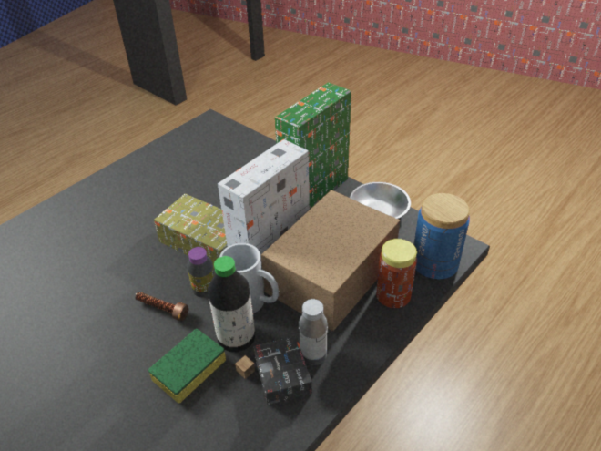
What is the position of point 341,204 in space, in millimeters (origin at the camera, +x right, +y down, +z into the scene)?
(75, -39, 1047)

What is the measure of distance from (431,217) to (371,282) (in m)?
0.162

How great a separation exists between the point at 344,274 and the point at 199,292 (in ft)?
0.882

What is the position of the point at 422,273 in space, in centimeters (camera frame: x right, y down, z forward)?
(22.1, 8.8, 103.7)

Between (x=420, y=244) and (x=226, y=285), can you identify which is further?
(x=420, y=244)

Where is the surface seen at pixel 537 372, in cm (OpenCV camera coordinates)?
(71.0, 43.9, 171.5)

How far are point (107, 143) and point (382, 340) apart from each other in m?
2.105

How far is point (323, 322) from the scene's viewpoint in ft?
2.806

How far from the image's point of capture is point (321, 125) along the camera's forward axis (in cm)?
107.9

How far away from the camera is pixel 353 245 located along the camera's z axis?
967 millimetres

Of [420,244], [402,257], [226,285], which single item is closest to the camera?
[226,285]

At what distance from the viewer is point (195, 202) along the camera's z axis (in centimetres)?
111.9

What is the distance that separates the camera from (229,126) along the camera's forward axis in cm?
143.2

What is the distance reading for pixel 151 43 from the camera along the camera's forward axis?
2.746m

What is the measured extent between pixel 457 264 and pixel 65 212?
31.83 inches

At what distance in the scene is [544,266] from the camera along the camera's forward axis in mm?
2029

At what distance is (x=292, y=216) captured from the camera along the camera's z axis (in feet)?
3.406

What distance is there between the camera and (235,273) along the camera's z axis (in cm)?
84.7

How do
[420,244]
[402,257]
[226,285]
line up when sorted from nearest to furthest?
[226,285]
[402,257]
[420,244]

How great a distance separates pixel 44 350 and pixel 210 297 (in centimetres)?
32.0

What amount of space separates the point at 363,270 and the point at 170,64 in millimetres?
2134
